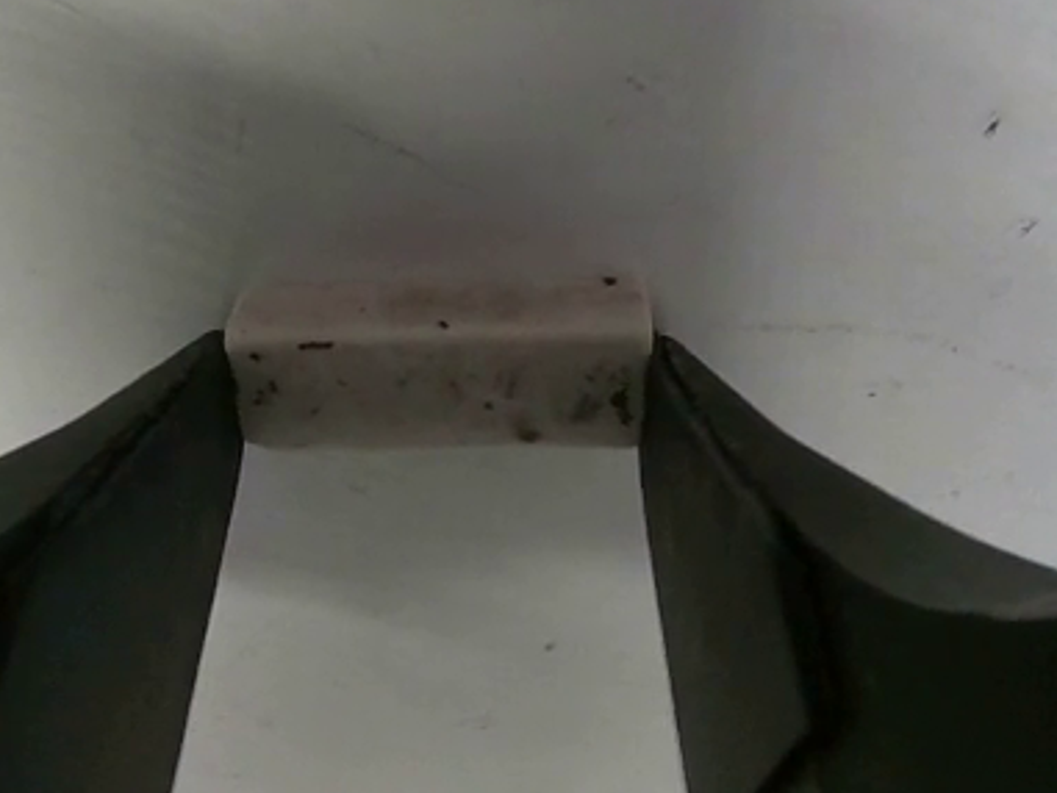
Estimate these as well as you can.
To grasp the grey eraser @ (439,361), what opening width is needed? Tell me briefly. 22mm, roughly.
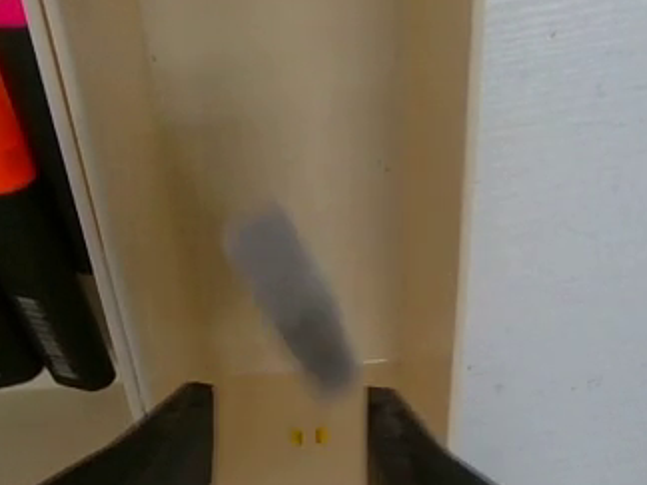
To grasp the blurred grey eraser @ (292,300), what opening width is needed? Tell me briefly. 24mm, roughly.
